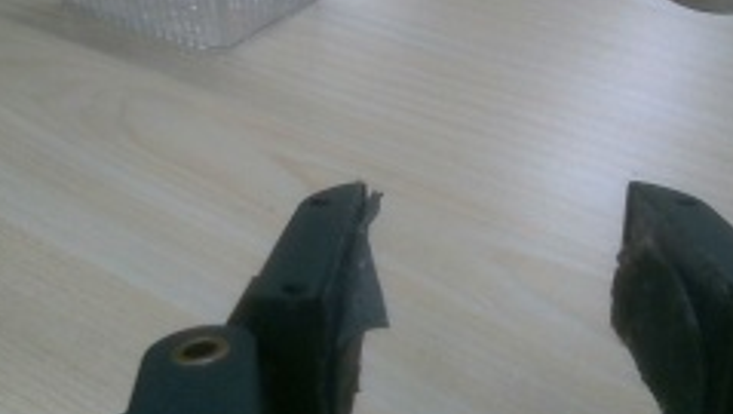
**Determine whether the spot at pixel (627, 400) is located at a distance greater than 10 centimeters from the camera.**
yep

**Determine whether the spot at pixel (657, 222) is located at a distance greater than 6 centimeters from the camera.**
yep

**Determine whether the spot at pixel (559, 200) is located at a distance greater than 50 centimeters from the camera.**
nope

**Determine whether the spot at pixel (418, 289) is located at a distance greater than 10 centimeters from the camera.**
yep

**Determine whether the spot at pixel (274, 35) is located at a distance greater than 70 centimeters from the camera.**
nope

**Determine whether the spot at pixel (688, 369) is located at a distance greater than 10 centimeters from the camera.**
nope

